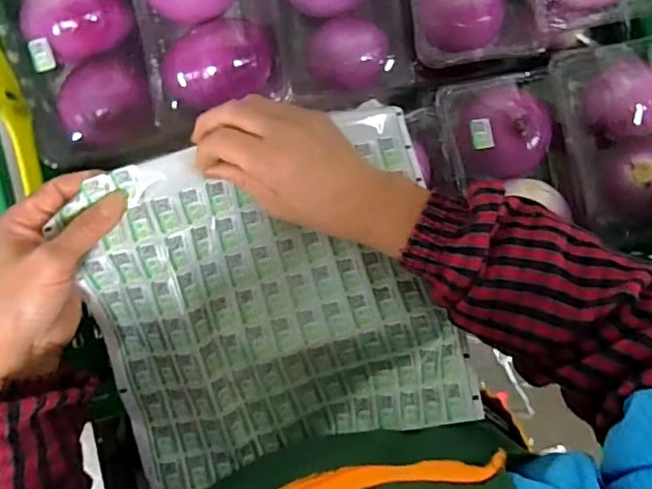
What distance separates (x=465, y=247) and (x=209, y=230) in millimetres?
187

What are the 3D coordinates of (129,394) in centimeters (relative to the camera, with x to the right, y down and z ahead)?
(-14.7, 11.1, 44.7)

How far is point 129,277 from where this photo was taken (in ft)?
1.373

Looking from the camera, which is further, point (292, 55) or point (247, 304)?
point (292, 55)

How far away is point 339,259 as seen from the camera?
441mm

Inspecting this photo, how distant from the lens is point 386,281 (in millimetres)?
438

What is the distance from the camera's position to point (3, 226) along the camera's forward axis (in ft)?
1.236

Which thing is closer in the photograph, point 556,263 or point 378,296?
point 556,263

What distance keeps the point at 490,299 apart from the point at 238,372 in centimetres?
19.9

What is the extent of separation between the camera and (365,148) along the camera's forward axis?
0.455 m

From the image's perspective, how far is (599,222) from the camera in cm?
56.4

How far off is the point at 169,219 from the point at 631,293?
0.302m

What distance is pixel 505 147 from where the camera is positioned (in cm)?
49.7

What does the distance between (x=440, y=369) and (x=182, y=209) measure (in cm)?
21.9

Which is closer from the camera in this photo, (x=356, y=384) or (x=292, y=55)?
(x=356, y=384)

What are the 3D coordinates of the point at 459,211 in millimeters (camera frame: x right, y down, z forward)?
(89, -23, 376)

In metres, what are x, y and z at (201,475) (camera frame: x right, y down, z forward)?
(-0.095, 0.175, 0.460)

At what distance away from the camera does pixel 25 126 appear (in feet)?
1.642

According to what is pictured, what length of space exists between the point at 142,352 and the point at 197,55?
237 millimetres

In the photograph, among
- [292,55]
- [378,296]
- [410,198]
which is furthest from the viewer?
[292,55]

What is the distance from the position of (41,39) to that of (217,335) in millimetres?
290

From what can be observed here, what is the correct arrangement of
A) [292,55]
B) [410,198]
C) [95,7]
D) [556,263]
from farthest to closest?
1. [292,55]
2. [95,7]
3. [410,198]
4. [556,263]

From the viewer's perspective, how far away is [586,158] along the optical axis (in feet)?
1.830
